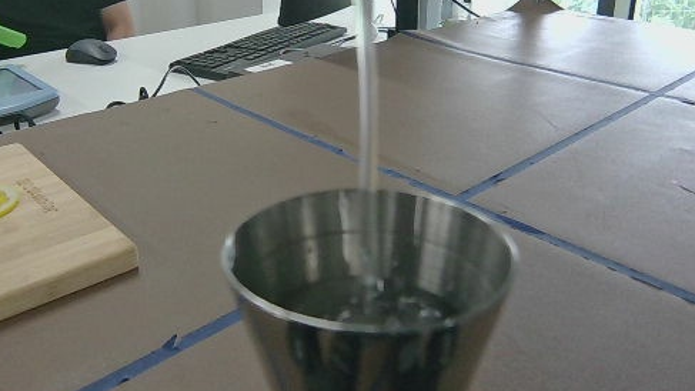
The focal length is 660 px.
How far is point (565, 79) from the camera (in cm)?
86.1
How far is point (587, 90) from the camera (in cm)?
81.6
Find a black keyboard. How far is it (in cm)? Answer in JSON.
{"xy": [224, 62], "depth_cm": 124.1}
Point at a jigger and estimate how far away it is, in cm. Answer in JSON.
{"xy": [334, 361], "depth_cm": 16.0}
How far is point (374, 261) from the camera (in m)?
0.199
